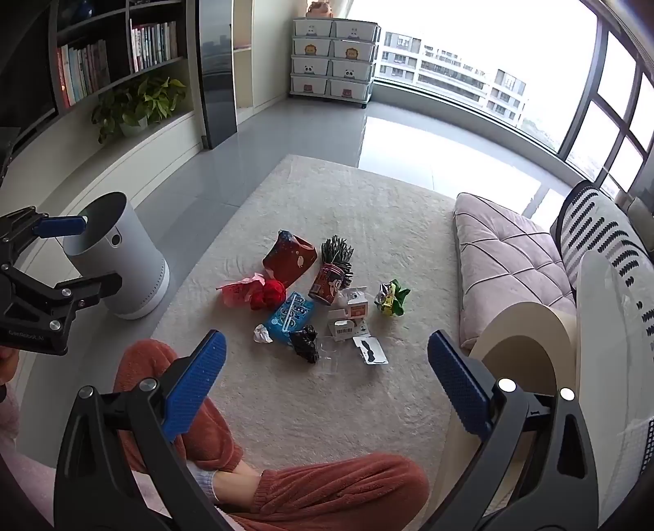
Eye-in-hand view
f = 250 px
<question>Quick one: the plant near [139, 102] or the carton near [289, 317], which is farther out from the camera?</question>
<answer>the plant</answer>
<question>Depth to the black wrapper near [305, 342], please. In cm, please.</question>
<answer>53.0 centimeters</answer>
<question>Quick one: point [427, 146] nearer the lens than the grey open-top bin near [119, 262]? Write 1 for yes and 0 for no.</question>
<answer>0</answer>
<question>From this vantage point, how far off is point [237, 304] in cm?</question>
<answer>61.8 centimeters</answer>
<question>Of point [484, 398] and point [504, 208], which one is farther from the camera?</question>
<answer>point [504, 208]</answer>
